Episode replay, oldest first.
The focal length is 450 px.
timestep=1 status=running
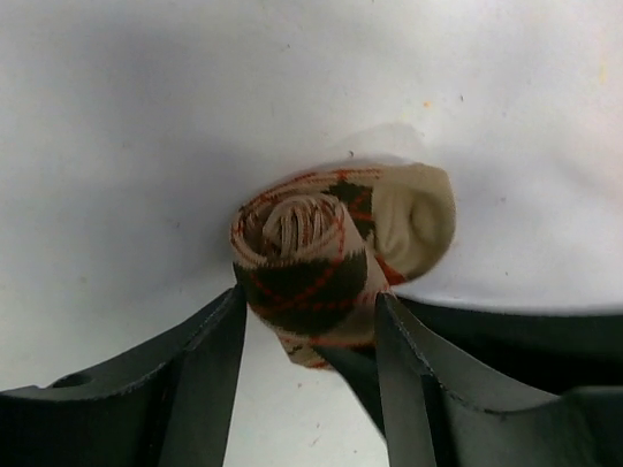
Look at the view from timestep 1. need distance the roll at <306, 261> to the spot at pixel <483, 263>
The segment joining the roll at <306, 261> and the spot at pixel <483, 263> has a length of 7.1 inches.
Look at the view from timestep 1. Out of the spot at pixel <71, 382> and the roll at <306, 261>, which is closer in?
Of the spot at pixel <71, 382> and the roll at <306, 261>, the lower depth value goes to the spot at pixel <71, 382>.
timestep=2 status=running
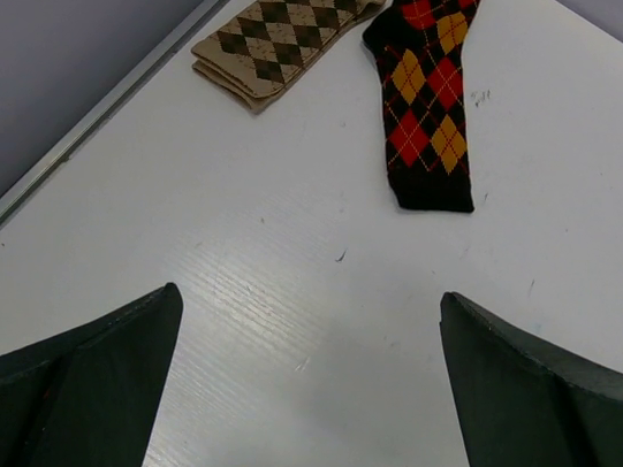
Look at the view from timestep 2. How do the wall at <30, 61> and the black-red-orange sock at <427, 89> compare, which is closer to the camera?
For the wall at <30, 61> versus the black-red-orange sock at <427, 89>, closer to the camera is the wall.
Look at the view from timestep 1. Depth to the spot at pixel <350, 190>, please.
The camera depth at the spot at pixel <350, 190> is 6.9 inches.
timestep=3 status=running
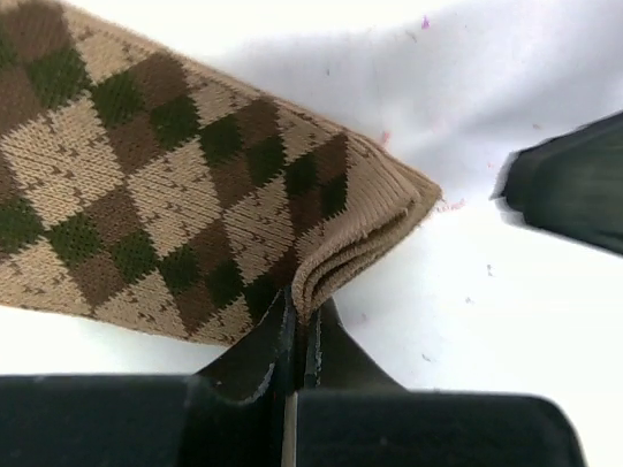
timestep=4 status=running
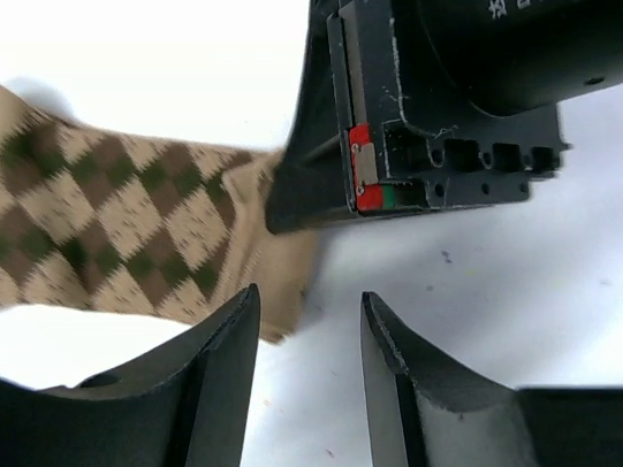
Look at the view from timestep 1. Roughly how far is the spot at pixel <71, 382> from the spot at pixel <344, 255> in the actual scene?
In the real scene, the spot at pixel <71, 382> and the spot at pixel <344, 255> are separated by 3.5 inches, point to point.
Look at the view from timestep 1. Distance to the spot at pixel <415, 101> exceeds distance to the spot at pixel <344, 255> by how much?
From the viewpoint, the spot at pixel <415, 101> is farther than the spot at pixel <344, 255> by approximately 2.0 inches.
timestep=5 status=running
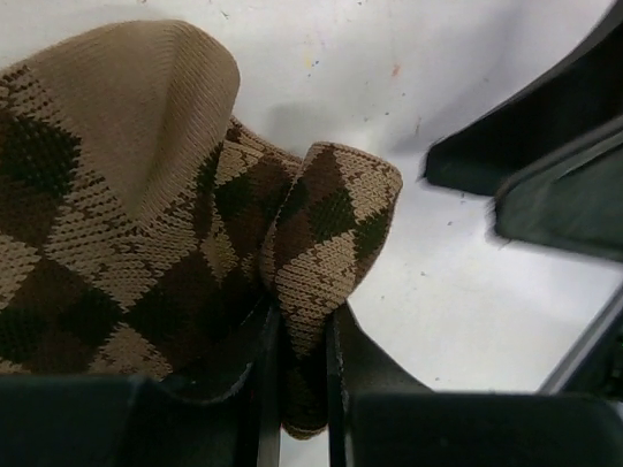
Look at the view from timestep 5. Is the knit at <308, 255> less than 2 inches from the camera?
No
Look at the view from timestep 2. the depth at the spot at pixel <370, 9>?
The spot at pixel <370, 9> lies at roughly 17.3 inches from the camera.
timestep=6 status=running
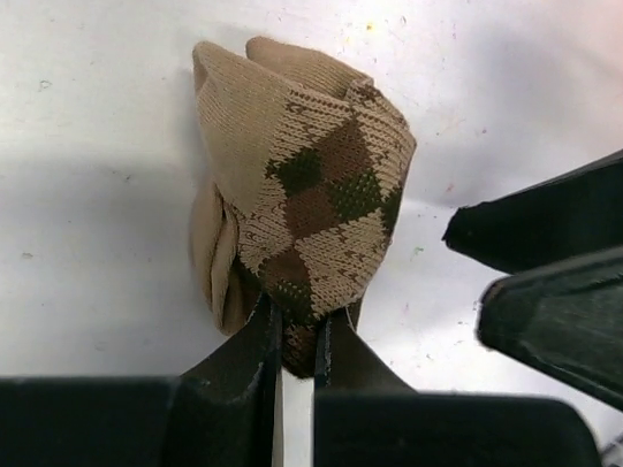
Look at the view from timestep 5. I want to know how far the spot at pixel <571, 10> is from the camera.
The spot at pixel <571, 10> appears at a camera distance of 11.2 inches.
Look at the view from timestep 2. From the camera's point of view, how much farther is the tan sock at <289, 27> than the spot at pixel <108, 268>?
The additional distance from the camera to the tan sock at <289, 27>, beyond the spot at pixel <108, 268>, is 3.1 inches.
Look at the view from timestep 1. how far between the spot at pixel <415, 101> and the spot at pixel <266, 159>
The straight-line distance between the spot at pixel <415, 101> and the spot at pixel <266, 159> is 2.9 inches.
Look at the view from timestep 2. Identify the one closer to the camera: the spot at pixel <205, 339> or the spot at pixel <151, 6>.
In the depth comparison of the spot at pixel <205, 339> and the spot at pixel <151, 6>, the closer one is the spot at pixel <205, 339>.
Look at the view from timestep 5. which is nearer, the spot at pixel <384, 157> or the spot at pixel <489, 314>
Comparing the spot at pixel <384, 157> and the spot at pixel <489, 314>, the smaller distance from the camera belongs to the spot at pixel <384, 157>.
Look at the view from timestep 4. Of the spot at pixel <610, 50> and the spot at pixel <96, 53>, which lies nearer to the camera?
Of the spot at pixel <610, 50> and the spot at pixel <96, 53>, the lower depth value goes to the spot at pixel <610, 50>.
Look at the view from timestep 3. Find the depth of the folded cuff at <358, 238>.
Along the camera's viewing axis, the folded cuff at <358, 238> is 5.1 inches out.
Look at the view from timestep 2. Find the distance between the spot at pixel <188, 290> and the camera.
The camera depth at the spot at pixel <188, 290> is 13.4 inches.
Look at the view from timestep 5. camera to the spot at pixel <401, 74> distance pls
Seen from the camera, the spot at pixel <401, 74> lies at a depth of 7.4 inches.
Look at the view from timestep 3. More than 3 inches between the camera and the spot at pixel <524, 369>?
Yes
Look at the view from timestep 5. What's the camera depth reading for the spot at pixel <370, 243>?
The camera depth at the spot at pixel <370, 243> is 4.8 inches.
